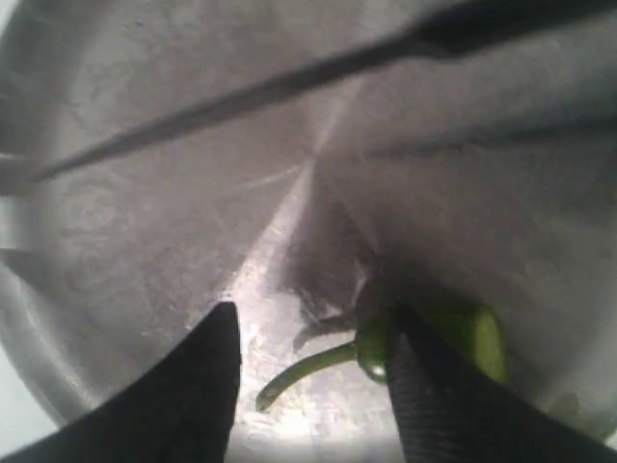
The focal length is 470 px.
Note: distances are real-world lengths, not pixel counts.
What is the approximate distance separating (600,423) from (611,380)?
0.046 ft

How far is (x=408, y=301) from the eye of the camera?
16.5 centimetres

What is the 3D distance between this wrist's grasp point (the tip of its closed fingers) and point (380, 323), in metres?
0.049

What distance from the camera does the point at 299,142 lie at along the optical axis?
0.583 ft

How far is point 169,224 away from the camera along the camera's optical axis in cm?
18.3

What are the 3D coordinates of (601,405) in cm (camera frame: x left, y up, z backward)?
(-9.2, -6.1, -14.9)

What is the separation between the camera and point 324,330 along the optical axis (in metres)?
0.169

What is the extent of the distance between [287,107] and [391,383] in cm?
10.5

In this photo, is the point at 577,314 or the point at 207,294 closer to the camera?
the point at 577,314

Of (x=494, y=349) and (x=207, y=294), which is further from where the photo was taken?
(x=207, y=294)

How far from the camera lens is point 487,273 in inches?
6.37

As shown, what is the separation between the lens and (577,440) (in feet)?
0.212

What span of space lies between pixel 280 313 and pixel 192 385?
0.089 metres

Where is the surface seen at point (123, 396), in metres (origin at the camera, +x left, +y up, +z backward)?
(0.029, -0.030, -0.076)

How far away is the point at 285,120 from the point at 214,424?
4.41 inches

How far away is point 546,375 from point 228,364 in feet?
0.348

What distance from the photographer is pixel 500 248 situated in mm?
162

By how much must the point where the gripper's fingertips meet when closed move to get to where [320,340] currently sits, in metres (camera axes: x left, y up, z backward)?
(-0.003, -0.014, -0.049)

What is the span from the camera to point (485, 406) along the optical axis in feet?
0.242

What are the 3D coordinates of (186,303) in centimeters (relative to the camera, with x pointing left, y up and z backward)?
(4.5, -3.5, -17.9)

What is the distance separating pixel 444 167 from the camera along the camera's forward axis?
0.551 ft

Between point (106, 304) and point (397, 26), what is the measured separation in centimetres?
15.2

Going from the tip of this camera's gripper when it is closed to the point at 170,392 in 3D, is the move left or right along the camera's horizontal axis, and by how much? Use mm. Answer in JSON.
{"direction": "left", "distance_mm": 24}

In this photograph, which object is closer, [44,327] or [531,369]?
[531,369]

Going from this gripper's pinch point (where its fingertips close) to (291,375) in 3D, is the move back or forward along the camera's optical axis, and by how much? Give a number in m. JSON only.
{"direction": "forward", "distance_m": 0.050}
